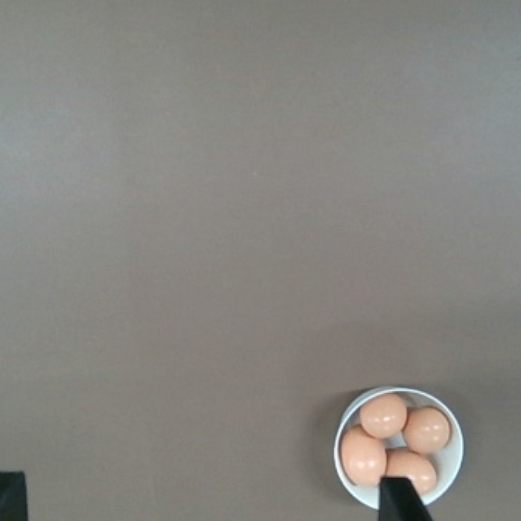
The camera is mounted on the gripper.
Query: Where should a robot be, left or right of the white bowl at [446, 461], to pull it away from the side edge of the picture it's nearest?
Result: left
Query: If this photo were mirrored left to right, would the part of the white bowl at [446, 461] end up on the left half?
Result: yes
